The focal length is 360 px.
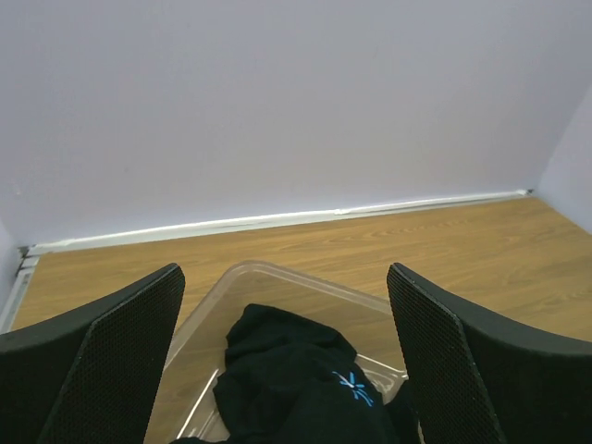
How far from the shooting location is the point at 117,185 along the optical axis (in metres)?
0.636

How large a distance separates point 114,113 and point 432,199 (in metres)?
0.685

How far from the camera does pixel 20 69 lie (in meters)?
0.495

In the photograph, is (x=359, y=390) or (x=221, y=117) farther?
(x=221, y=117)

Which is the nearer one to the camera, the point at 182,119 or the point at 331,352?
the point at 331,352

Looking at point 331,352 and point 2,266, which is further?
point 2,266

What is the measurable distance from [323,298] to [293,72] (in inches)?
14.81

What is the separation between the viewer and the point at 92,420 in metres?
0.085

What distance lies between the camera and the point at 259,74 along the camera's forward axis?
587 mm

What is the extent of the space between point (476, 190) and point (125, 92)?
2.621ft

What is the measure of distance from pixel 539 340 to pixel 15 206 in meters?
0.753

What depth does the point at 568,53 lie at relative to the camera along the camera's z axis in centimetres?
72.3

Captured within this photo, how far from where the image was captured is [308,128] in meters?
0.671

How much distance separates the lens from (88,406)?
0.083 m

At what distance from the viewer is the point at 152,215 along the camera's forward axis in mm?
690

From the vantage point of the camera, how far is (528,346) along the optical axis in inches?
2.59

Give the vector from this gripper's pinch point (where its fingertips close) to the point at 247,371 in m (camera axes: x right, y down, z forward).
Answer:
(-0.056, 0.159, 0.288)

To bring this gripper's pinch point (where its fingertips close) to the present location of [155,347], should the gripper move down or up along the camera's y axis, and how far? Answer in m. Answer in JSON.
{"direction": "down", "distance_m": 0.024}

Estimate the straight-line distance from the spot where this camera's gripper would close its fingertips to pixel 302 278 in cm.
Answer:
47.7

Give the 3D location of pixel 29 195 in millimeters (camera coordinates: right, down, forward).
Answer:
(-453, -53, 602)

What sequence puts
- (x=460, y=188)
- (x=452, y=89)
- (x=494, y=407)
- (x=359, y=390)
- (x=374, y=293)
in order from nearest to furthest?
(x=494, y=407) → (x=359, y=390) → (x=374, y=293) → (x=452, y=89) → (x=460, y=188)

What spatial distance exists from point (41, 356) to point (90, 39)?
0.566 m

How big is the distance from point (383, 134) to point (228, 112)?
0.309m

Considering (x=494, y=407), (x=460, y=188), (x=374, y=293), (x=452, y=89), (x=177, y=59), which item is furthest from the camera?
(x=460, y=188)

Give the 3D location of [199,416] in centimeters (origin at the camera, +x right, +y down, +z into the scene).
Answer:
(-11.8, 22.4, 42.5)

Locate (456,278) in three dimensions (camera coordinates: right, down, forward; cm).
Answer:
(28.4, 9.3, 64.8)

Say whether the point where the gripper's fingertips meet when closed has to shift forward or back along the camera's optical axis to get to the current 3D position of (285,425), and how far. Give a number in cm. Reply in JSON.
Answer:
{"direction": "forward", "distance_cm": 19.0}
